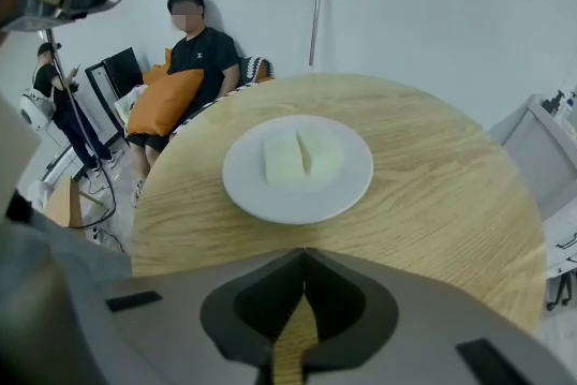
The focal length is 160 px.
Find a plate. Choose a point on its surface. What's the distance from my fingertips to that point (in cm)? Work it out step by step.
Where the fingertips would meet: pixel (298, 246), depth ≈ 10.7 cm
Plate: pixel (306, 201), depth ≈ 13.4 cm
Ahead = object depth − fingertip depth = 13.4 − 10.7 = 2.7 cm
Right of the fingertips ≈ 0.5 cm
Down from the fingertips ≈ -2.7 cm
Straight-line distance = √(ahead² + right² + down²) = √(2.7² + 0.5² + (-2.7)²) = 3.9 cm
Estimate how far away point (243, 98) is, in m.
0.298
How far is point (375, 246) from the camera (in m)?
0.113
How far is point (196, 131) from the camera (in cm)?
22.4
